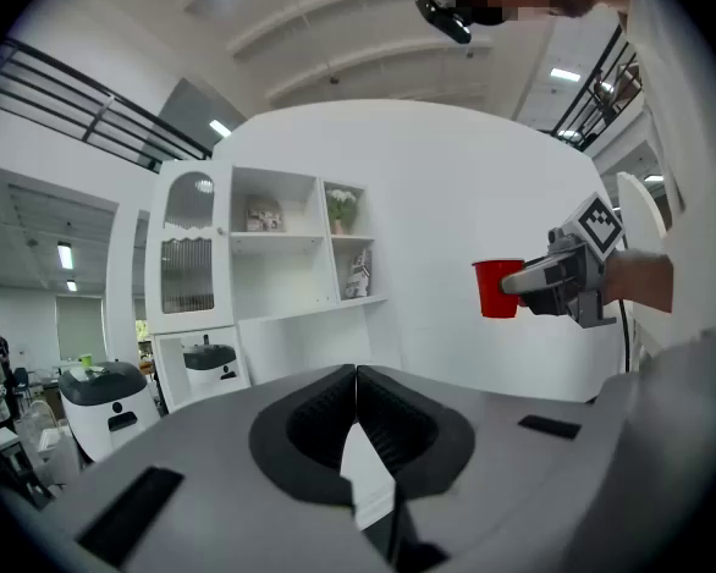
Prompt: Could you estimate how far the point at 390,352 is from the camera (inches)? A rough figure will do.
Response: 39

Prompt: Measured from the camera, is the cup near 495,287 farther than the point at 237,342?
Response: No

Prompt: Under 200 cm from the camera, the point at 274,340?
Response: Yes

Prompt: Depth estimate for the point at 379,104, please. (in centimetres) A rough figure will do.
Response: 101

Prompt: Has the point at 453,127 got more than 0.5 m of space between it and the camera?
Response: Yes

